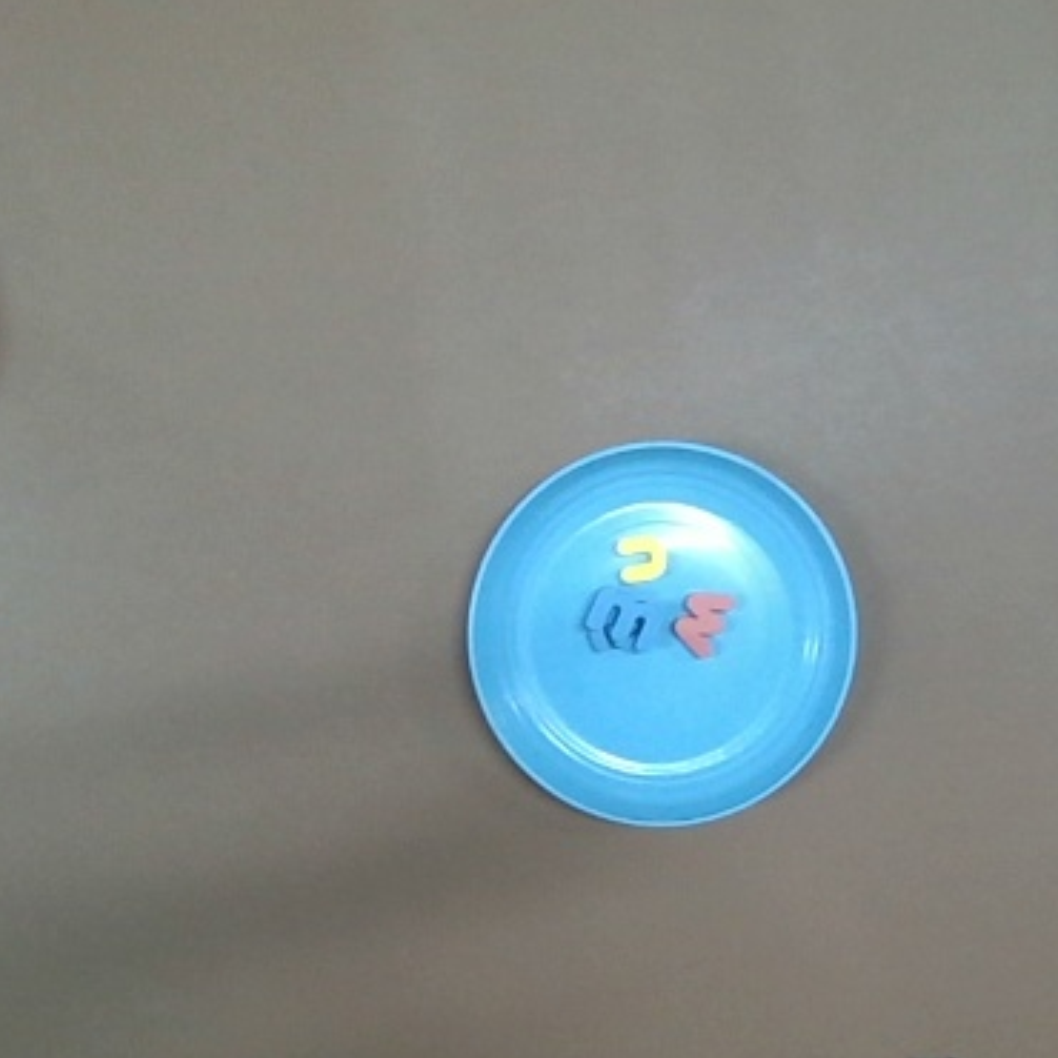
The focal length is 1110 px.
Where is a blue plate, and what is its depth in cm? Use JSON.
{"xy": [661, 616], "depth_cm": 58.1}
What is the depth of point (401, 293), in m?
0.557
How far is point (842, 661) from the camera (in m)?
0.571
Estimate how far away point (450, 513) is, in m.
0.574
